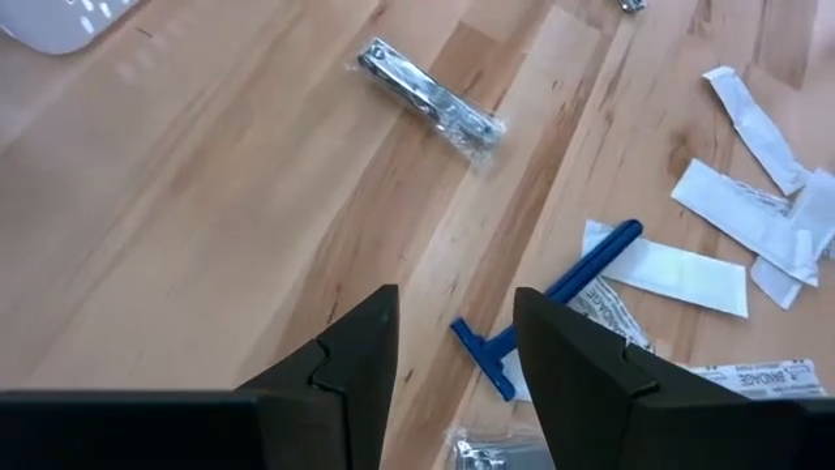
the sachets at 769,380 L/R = right
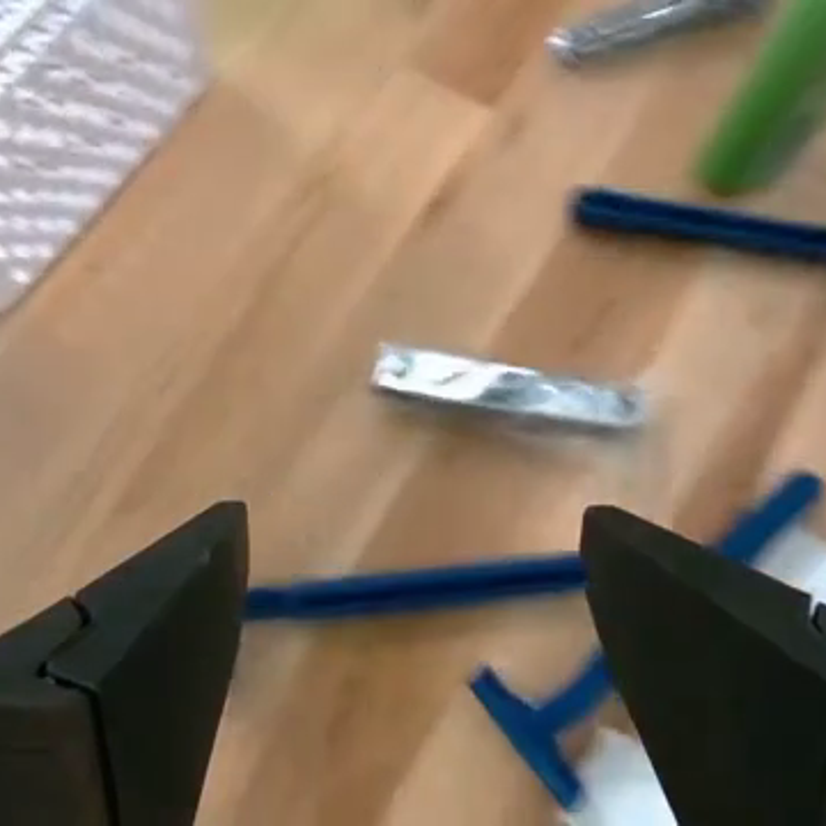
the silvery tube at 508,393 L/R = right
